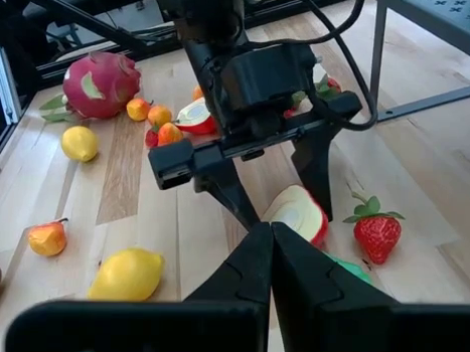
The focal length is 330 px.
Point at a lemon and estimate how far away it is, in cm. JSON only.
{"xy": [129, 275], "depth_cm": 24.5}
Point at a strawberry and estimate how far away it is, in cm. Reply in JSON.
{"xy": [376, 229], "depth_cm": 23.4}
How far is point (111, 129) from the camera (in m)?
0.47
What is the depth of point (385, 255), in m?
0.24
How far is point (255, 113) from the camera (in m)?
0.24
